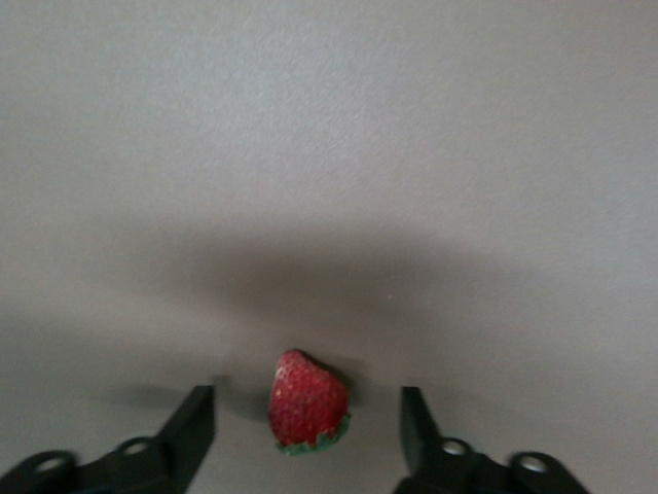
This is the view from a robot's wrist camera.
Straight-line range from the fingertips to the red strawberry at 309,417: 2 centimetres.
